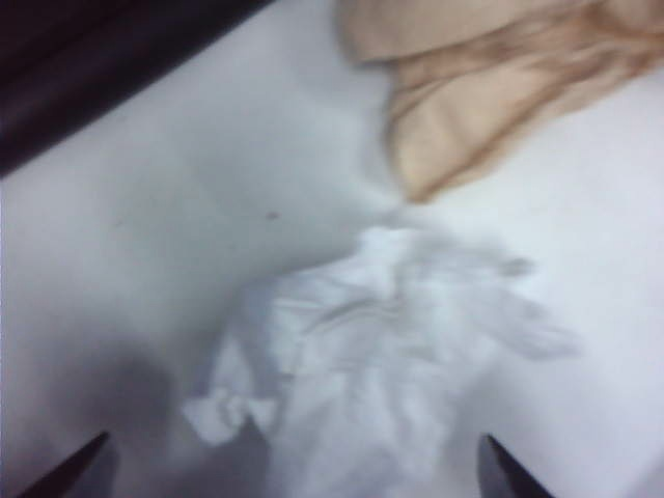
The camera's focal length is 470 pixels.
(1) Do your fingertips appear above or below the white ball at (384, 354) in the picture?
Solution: Below
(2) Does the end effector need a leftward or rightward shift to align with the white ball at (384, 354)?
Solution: Right
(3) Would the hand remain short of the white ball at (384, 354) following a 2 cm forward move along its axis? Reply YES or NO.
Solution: YES
